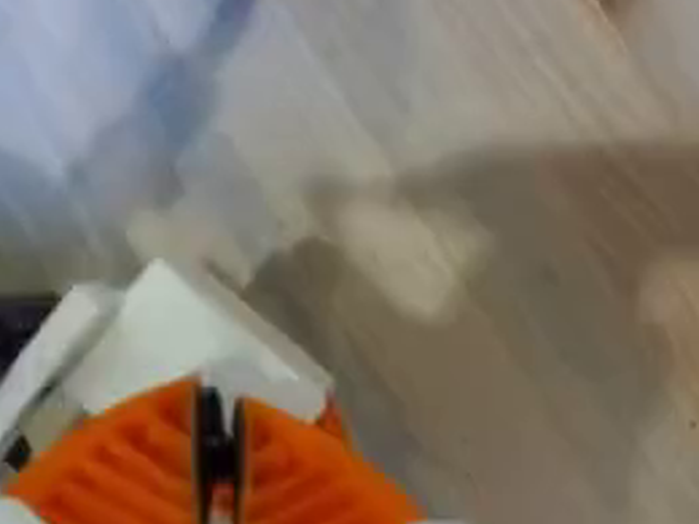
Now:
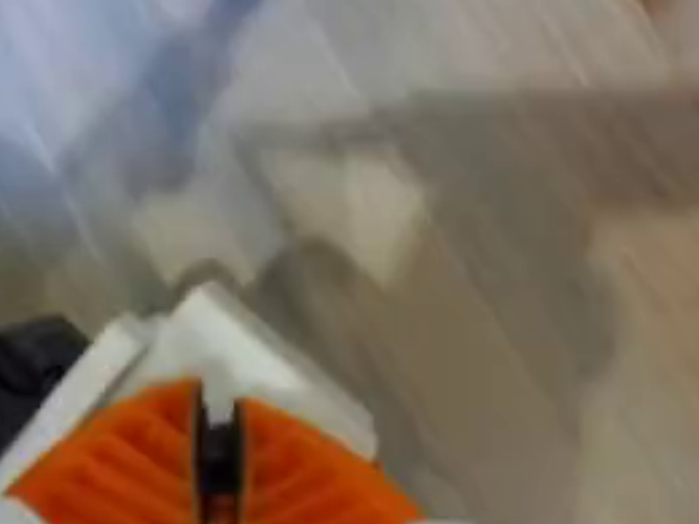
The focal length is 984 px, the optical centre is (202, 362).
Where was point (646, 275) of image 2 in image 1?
[620, 263]
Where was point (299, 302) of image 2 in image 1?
[294, 297]
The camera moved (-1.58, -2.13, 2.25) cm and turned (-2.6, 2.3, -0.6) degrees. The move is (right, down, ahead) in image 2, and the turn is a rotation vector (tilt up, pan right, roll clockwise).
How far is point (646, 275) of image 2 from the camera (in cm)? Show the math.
Same point in image 1: (620, 263)
Lens distortion: small
Corrected for the turn = (620, 263) rotated by (2.6, -2.3, 0.6) degrees = (577, 224)
Disparity in x = 577 − 646 = -69 px
Pixels from centre = 577 − 202 = 375 px
Depth = (focal length × move right − pixels from centre × move ahead) ÷ disparity = (984 × (-1.58) − 375 × 2.25) ÷ (-69) = (-1554.72 − 843.75) ÷ (-69) = -2398.47 ÷ (-69) = 34.8 cm
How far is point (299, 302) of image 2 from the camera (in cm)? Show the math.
Same point in image 1: (294, 297)
Lens distortion: small
Corrected for the turn = (294, 297) rotated by (2.6, -2.3, 0.6) degrees = (255, 253)
Disparity in y = 253 − 302 = -49 px
Pixels from centre = 253 − 362 = -109 px
Depth = (focal length × move down − pixels from centre × move ahead) ÷ disparity = (984 × (-2.13) − (-109) × 2.25) ÷ (-49) = (-2095.92 − (-245.25)) ÷ (-49) = -1850.67 ÷ (-49) = 37.8 cm
